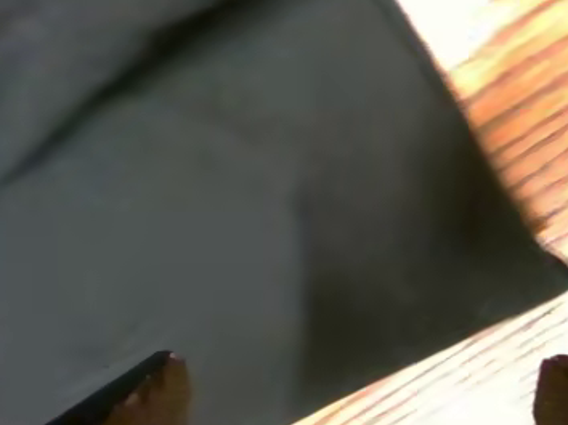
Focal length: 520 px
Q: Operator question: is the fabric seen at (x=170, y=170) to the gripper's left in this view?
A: Yes
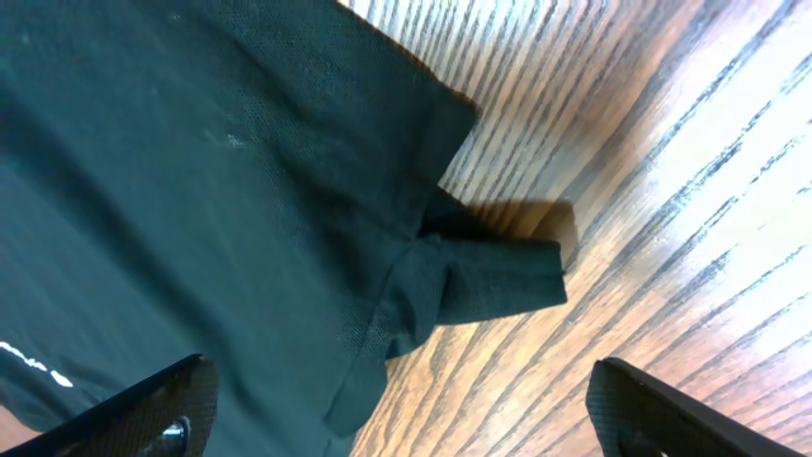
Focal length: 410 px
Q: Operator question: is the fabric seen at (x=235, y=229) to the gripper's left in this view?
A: Yes
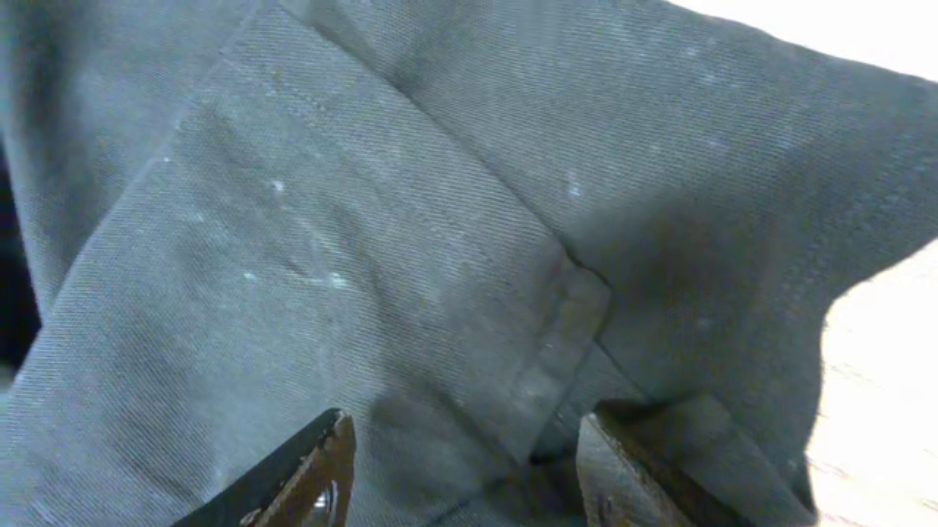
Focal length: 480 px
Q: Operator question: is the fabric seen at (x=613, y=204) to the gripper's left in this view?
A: No
